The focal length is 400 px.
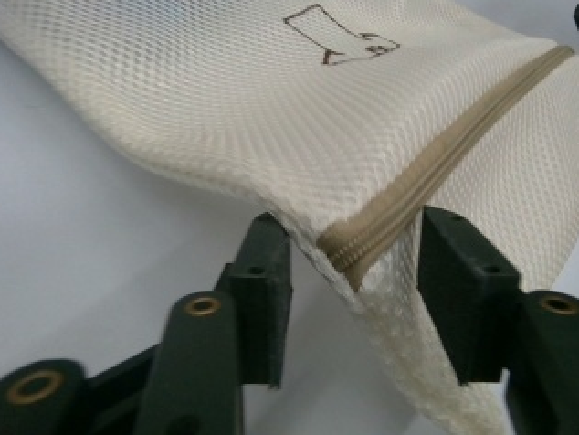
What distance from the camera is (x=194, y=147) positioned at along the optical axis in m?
0.133

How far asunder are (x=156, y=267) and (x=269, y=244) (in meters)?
0.067

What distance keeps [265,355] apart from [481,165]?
5.11 inches

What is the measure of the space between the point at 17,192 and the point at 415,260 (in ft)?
0.462

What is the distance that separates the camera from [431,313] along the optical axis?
90mm

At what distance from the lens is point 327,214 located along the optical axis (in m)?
0.096

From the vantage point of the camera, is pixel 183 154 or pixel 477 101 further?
pixel 477 101

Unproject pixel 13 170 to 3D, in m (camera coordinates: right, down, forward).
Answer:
(-0.103, -0.017, 0.154)

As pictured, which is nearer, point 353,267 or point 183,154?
point 353,267

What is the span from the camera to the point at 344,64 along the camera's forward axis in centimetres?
21.0

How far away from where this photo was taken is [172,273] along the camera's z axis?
0.139 m

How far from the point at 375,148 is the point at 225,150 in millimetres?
47

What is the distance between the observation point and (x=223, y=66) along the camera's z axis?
0.194 meters

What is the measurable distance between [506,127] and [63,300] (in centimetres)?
18.9

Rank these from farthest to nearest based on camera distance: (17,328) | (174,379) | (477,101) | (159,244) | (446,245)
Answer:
1. (477,101)
2. (159,244)
3. (17,328)
4. (446,245)
5. (174,379)

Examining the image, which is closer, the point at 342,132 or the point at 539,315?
the point at 539,315

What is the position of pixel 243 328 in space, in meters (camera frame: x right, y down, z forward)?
(-0.008, 0.021, 0.075)

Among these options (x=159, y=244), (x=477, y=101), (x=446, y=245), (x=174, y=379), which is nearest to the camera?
(x=174, y=379)

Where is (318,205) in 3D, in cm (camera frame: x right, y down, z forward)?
(0.7, -0.3, 9.8)

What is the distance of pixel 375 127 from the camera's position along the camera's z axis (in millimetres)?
129

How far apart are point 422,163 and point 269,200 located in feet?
0.198

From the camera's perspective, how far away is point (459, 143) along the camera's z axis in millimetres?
156

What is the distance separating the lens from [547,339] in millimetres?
58
